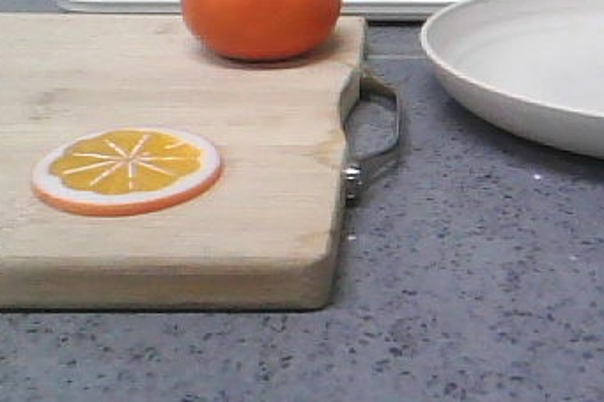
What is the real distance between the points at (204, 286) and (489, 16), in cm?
25.4
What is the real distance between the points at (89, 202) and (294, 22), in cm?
14.0
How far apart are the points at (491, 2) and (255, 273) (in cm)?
25.3
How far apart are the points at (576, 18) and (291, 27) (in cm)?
16.7
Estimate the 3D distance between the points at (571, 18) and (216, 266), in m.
0.28
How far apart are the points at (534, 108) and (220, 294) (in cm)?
12.9
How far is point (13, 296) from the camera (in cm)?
23.4
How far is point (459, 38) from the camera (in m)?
0.42
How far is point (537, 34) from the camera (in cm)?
44.7
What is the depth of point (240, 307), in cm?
23.5
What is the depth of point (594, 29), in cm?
45.3
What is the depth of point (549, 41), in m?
0.45
